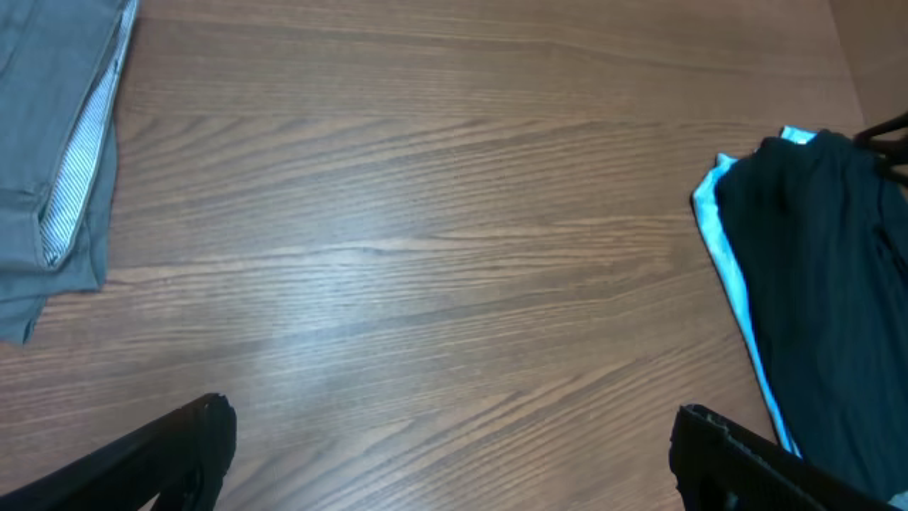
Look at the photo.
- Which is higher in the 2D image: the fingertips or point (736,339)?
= point (736,339)
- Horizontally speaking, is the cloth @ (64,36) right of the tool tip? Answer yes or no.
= no
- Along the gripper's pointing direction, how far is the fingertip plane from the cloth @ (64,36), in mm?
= 265
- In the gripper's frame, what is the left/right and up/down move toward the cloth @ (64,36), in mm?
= 260 left; 70 up
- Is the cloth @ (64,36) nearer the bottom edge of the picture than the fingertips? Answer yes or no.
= no
